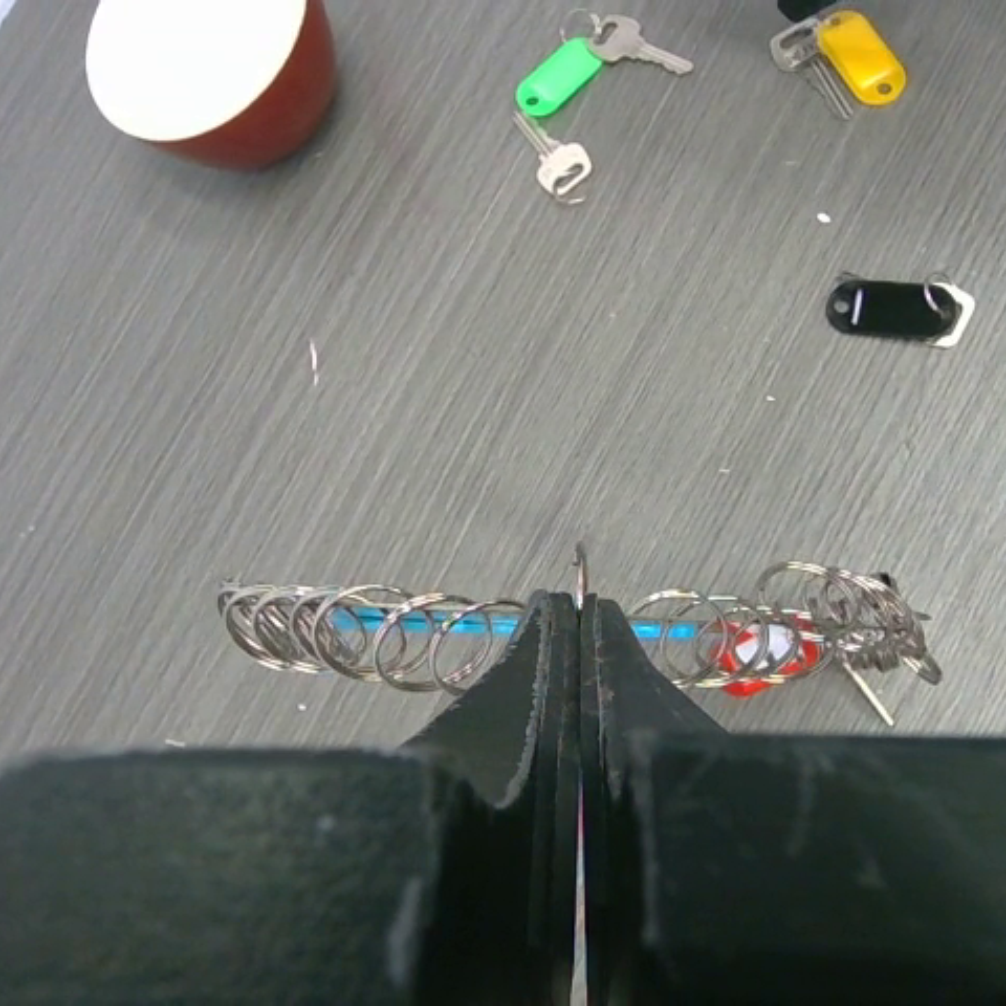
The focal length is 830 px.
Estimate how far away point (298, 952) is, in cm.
2.9
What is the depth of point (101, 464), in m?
0.41
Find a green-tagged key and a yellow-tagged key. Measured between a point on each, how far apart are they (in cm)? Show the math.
Green-tagged key: at (573, 63), depth ~ 37.9 cm
Yellow-tagged key: at (851, 42), depth ~ 34.4 cm
Gap across the image ~ 11.9 cm
Depth gap = 37.9 - 34.4 = 3.5 cm
Straight-line distance = sqrt(gap across the image**2 + depth gap**2) = sqrt(11.9**2 + 3.5**2) = 12.4 cm
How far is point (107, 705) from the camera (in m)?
0.38
